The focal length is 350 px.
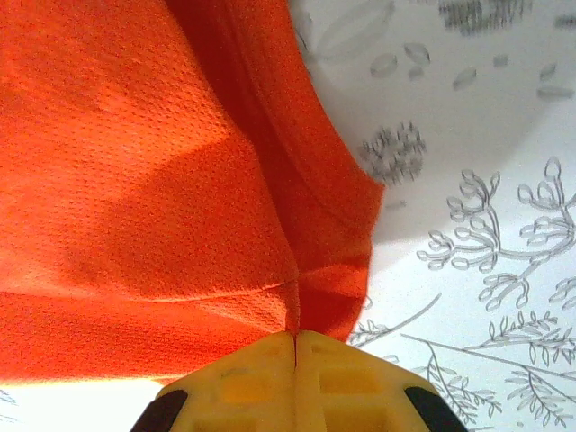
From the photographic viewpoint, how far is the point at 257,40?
88 millimetres

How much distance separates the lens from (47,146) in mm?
97

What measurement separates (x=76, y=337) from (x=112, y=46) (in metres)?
0.094

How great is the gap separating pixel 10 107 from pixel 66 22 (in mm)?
28

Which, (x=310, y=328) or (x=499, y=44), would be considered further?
(x=310, y=328)

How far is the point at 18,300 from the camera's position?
117mm

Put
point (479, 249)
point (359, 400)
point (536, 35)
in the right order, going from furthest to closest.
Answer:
point (479, 249) > point (536, 35) > point (359, 400)

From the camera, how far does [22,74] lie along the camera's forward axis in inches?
3.55

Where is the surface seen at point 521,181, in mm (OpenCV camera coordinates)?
(67, -10, 101)

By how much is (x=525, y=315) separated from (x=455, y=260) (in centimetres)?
3.6

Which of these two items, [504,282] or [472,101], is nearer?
[472,101]

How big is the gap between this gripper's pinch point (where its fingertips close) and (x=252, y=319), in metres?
0.019

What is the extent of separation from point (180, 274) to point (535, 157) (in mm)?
107

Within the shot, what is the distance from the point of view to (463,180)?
4.03 inches

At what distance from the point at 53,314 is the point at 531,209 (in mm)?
158

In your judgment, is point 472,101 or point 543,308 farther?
point 543,308

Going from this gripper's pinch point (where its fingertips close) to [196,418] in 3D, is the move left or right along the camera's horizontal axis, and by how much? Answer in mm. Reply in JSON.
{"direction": "left", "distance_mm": 16}

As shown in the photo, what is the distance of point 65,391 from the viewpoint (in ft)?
0.507

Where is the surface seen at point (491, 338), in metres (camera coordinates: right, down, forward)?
(0.074, 0.045, 0.128)

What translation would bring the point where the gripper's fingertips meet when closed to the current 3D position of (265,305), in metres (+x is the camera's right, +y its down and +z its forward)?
(-0.008, -0.009, 0.010)

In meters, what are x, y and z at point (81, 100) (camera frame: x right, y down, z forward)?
(-0.055, -0.030, 0.092)

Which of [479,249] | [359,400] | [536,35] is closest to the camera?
[359,400]

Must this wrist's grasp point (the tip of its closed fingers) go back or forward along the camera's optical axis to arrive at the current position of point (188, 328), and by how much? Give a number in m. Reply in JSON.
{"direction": "forward", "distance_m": 0.024}

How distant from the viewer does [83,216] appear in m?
0.103

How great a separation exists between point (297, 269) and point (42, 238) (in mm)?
77

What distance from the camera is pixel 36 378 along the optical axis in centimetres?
12.0

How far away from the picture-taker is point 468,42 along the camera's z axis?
0.087 meters
